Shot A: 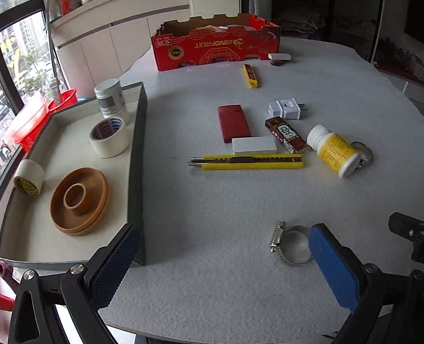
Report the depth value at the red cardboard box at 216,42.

15.2 inches

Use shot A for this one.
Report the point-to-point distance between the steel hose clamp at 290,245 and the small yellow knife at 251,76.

12.2 inches

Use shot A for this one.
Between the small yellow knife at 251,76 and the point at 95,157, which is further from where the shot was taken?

The small yellow knife at 251,76

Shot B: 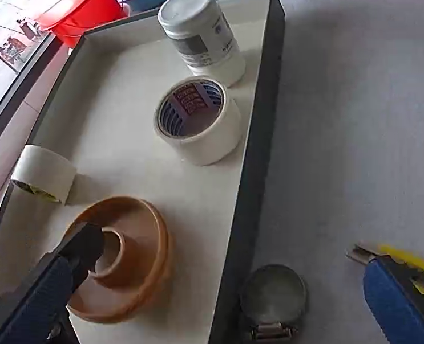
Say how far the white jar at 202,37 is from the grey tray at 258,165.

3.3 inches

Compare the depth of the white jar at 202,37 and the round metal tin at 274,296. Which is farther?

The white jar

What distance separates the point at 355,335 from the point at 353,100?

5.5 inches

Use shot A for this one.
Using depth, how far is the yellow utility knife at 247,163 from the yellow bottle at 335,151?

4.0 inches

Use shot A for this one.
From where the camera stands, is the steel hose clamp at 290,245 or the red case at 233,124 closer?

The steel hose clamp

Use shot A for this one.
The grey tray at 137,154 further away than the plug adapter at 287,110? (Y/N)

N

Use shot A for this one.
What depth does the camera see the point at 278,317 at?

4.9 inches

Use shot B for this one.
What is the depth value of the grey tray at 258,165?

7.9 inches

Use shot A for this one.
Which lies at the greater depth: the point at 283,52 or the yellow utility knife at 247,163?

The point at 283,52

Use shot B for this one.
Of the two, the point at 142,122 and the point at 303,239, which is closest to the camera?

The point at 303,239

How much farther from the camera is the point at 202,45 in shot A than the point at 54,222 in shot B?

4.9 inches

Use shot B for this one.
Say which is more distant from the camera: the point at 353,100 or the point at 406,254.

The point at 353,100

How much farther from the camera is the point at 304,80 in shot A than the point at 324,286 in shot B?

7.2 inches

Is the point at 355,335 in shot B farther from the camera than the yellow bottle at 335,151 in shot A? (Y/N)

N

